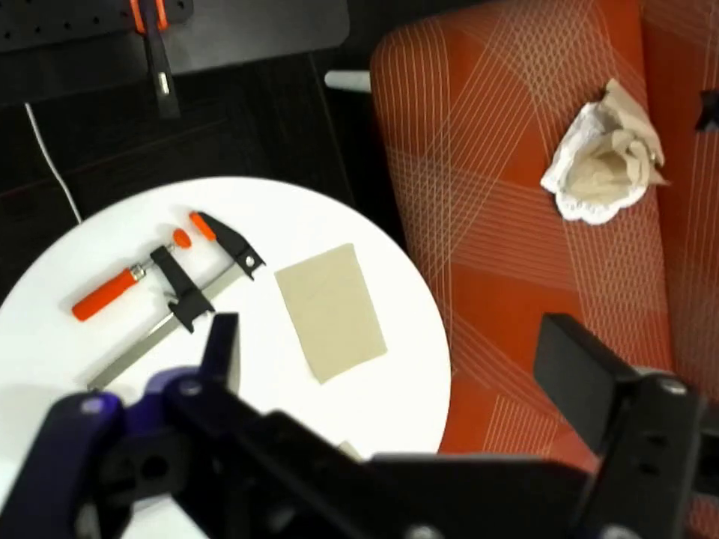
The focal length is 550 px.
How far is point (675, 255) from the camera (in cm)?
108.4
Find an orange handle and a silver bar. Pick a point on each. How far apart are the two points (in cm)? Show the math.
Orange handle: at (120, 283), depth ≈ 61.1 cm
Silver bar: at (234, 274), depth ≈ 64.2 cm
Offset in the image plane ≈ 12.4 cm
Depth offset = 64.2 - 61.1 = 3.1 cm
Straight-line distance = sqrt(offset in the image plane^2 + depth offset^2) = sqrt(12.4^2 + 3.1^2) = 12.8 cm
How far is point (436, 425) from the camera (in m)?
0.778
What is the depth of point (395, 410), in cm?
75.5
